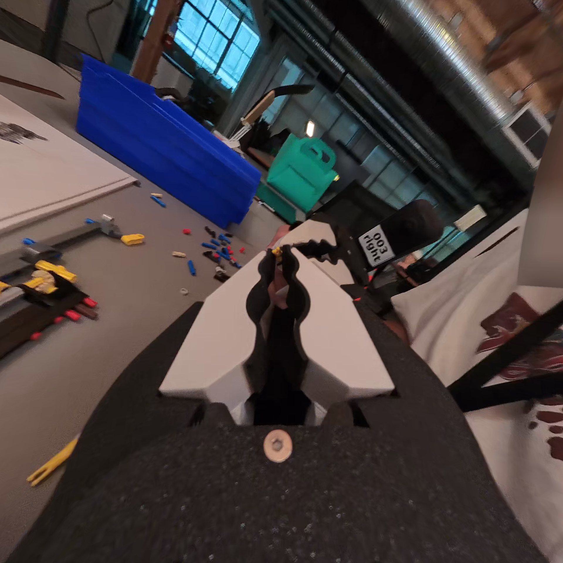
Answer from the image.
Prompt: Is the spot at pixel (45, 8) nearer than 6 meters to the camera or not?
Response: Yes.

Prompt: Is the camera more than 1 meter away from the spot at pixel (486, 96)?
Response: Yes.

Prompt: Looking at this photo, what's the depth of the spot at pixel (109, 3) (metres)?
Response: 3.61 meters.

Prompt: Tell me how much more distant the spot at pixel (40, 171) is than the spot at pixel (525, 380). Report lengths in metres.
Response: 0.06 meters.

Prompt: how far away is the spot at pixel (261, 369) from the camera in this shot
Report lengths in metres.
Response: 0.07 meters.

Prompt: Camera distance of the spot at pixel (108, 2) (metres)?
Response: 3.77 meters.

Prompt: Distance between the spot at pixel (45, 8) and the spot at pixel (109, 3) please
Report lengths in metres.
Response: 0.97 meters.

